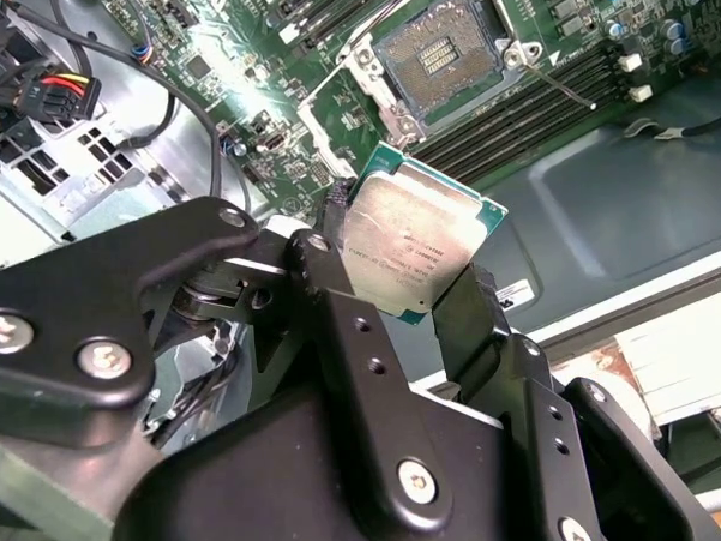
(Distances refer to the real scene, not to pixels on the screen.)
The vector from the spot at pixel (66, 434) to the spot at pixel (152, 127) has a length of 30.0 centimeters.
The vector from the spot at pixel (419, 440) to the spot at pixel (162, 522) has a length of 3.5 centimeters.
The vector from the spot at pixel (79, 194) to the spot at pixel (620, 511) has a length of 29.2 centimeters.
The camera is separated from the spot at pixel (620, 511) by 9.5 centimeters.
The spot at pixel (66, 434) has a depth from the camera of 5.9 centimeters.
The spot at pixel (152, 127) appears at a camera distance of 31.6 centimeters.
